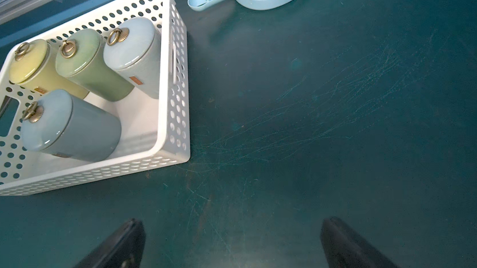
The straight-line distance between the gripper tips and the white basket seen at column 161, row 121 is 15 centimeters.
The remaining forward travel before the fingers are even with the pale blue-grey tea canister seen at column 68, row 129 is 16 centimeters.
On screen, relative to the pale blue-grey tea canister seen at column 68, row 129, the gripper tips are lower.
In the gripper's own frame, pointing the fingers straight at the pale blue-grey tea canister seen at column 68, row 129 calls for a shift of 21 centimeters to the left and 3 centimeters down.
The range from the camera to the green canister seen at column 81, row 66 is 28 centimeters.
